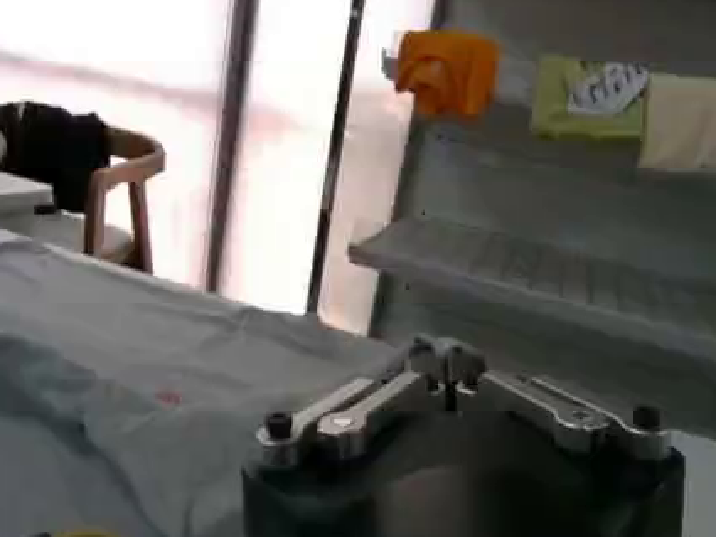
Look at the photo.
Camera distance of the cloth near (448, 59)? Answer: I'd estimate 98.5 cm.
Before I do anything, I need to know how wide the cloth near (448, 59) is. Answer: 17.8 cm, roughly.
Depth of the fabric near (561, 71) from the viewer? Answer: 96.2 cm.
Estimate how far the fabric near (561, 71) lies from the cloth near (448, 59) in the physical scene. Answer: About 19.8 cm, straight-line.
